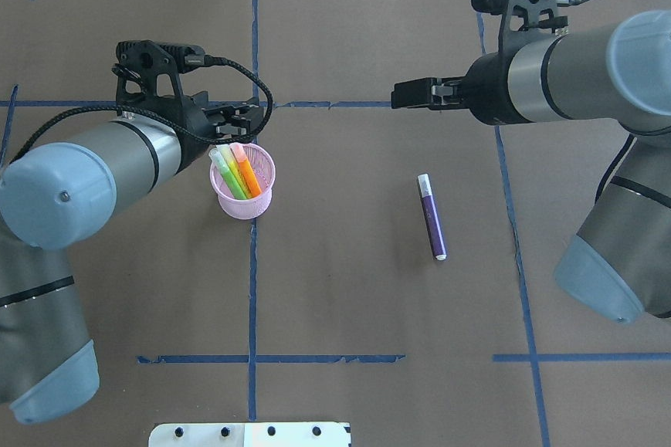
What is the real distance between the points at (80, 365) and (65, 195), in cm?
17.2
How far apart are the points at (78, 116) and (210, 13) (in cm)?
29.3
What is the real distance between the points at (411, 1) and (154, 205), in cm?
58.0
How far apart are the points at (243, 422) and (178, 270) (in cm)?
22.7
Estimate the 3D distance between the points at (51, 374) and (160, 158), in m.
0.201
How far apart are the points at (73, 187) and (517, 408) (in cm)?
67.1
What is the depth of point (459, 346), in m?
0.766
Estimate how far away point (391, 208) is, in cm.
83.5
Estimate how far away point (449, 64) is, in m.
0.931
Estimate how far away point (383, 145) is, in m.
0.872
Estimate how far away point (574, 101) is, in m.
0.447
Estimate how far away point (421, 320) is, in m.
0.779
